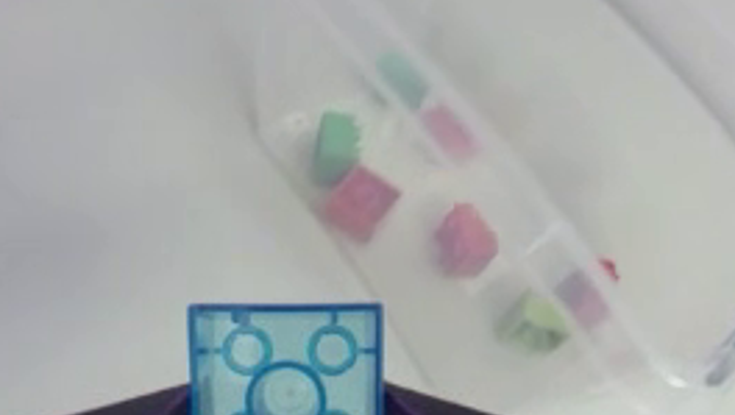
Q: The point at (393, 146) or the translucent blue duplo brick at (285, 402): which one is farther away from the camera? Reply in plain English.
A: As for the point at (393, 146) and the translucent blue duplo brick at (285, 402), the farther away is the point at (393, 146).
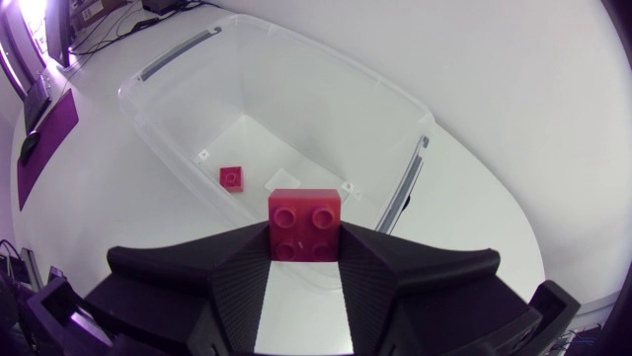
Q: The red duplo brick at (303, 220) or the point at (391, 42): which one is farther away from the camera? Reply in plain English.
A: As for the red duplo brick at (303, 220) and the point at (391, 42), the farther away is the point at (391, 42).
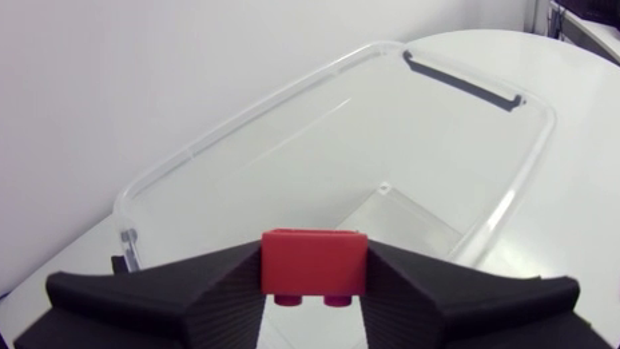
Q: The point at (314, 306) or the point at (290, 266): which one is farther away from the camera? Reply in plain English.
A: As for the point at (314, 306) and the point at (290, 266), the farther away is the point at (314, 306).
